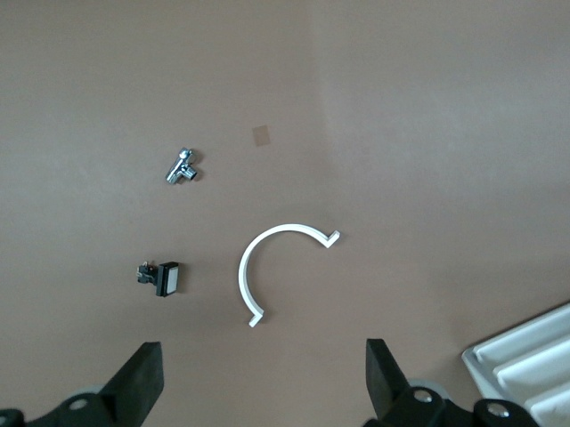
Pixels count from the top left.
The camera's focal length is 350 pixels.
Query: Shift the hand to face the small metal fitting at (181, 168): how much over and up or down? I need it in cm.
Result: Translate 15.4cm to the left and 10.5cm up.
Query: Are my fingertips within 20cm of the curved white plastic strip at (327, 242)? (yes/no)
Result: No.
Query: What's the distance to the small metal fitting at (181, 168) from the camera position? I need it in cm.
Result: Approximately 53.1cm.
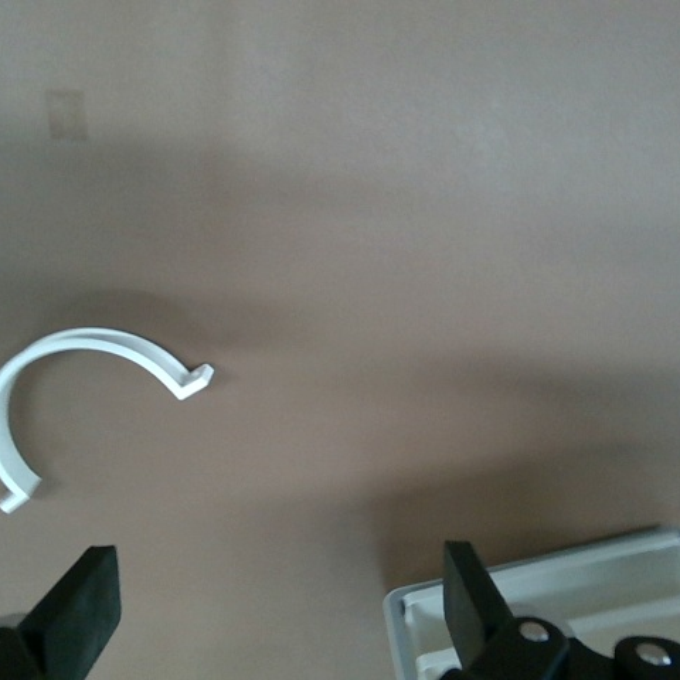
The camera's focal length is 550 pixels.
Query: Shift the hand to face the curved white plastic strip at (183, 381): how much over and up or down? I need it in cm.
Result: Translate 8.9cm to the left and 1.6cm up.
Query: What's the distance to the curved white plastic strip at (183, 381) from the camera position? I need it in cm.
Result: Approximately 39.9cm.
